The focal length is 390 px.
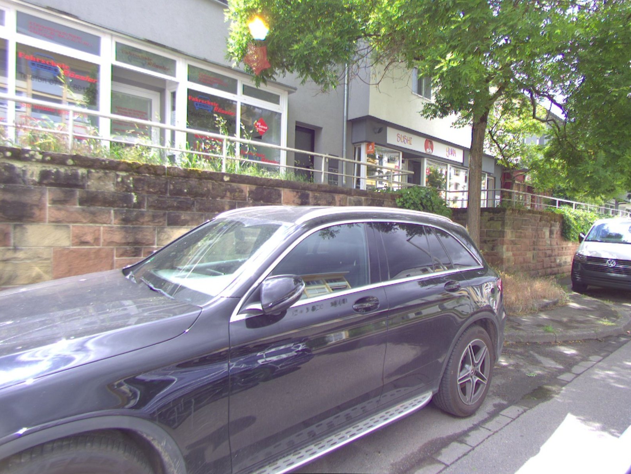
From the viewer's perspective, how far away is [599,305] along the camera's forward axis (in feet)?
23.6

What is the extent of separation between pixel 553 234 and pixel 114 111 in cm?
1148

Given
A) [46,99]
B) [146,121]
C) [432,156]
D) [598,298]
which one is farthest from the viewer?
[432,156]

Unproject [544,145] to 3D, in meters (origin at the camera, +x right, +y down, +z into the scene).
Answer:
(6.07, -2.32, 10.15)

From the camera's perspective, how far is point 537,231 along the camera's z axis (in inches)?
410

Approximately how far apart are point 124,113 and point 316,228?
280cm

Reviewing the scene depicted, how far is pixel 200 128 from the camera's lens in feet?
14.9

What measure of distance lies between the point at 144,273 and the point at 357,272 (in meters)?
2.08

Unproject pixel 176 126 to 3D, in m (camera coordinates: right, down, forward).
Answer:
(-1.54, -1.18, 4.38)

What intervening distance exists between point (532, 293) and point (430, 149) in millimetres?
8239

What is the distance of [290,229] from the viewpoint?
228 centimetres

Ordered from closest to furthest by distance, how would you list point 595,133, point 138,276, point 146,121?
point 138,276 → point 146,121 → point 595,133

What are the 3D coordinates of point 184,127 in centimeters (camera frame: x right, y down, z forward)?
(-147, -118, 444)

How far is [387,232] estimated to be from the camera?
275cm

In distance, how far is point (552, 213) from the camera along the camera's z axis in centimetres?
1094

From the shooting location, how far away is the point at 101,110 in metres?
3.90

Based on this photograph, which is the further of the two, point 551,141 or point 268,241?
point 551,141

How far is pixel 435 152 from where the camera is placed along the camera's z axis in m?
14.1

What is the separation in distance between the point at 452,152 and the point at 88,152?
13.4m

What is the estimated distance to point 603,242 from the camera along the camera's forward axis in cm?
945

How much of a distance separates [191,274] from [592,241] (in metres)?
10.4

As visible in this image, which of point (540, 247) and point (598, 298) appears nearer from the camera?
point (598, 298)
